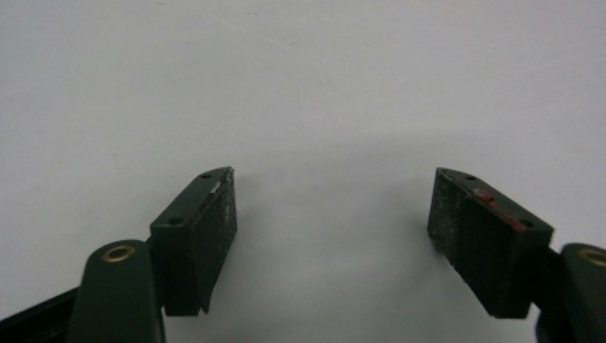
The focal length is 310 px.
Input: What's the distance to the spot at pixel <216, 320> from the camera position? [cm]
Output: 9.9 cm
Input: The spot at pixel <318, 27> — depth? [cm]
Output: 16.4 cm
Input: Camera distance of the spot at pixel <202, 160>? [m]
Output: 0.127 m
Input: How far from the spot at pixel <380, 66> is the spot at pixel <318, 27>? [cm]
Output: 4.1 cm
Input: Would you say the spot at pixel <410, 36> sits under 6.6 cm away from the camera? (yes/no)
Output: no
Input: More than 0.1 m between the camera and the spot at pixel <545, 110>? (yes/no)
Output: yes
